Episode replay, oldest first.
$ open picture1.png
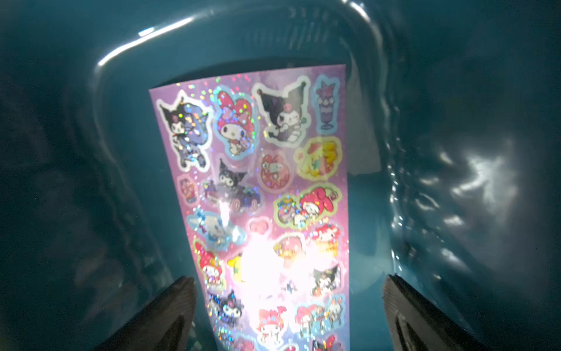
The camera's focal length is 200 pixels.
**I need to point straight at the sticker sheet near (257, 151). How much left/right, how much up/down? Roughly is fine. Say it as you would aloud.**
One centimetre left; five centimetres up

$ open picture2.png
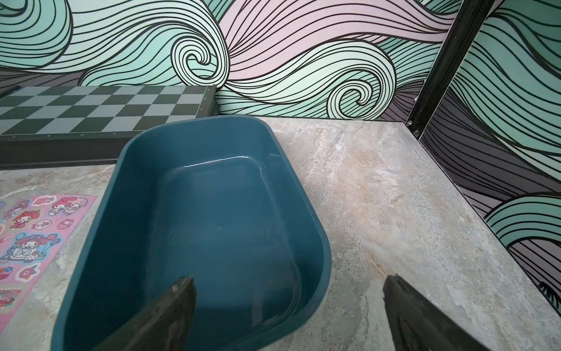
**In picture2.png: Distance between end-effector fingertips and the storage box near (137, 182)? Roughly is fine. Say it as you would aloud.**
Twenty-two centimetres

